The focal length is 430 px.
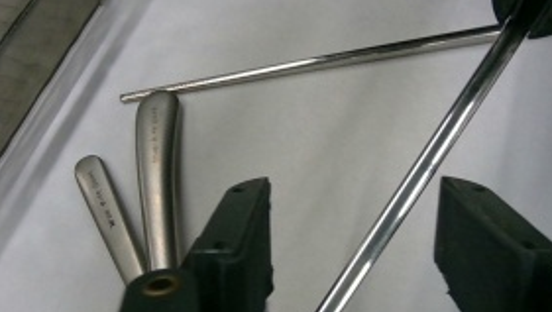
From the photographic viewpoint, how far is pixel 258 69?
204mm

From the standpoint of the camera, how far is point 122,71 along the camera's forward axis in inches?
8.51

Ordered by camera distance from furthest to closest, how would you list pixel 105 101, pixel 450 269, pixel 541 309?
pixel 105 101 > pixel 450 269 > pixel 541 309

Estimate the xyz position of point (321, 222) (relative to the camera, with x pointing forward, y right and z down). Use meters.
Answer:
(0.167, 0.018, 0.027)

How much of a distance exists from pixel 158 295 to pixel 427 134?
14.1cm

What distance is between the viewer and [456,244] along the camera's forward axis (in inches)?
3.37

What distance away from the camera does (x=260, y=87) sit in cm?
20.1

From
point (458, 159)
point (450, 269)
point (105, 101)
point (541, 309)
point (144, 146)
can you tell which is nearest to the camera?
point (541, 309)

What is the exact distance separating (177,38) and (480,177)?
0.516 feet

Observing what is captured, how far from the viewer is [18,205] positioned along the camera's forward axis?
19.1 cm

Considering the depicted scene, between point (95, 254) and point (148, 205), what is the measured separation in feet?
0.092

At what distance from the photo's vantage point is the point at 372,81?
0.634 feet

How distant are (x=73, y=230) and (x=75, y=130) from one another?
1.91 inches

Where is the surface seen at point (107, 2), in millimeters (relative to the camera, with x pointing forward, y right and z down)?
(239, -88, -80)

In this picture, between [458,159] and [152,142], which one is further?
[152,142]

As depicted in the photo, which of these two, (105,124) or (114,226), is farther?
(105,124)

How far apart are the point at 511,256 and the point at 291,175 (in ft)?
0.385

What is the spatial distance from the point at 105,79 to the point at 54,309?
4.18 inches

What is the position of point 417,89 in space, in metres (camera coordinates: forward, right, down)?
(0.188, 0.064, -0.030)

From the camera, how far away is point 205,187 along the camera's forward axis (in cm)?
18.2

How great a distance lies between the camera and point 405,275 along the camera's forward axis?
15.3 cm

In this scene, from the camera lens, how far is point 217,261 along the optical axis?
0.073 m

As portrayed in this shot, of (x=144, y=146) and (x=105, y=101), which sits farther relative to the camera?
(x=105, y=101)
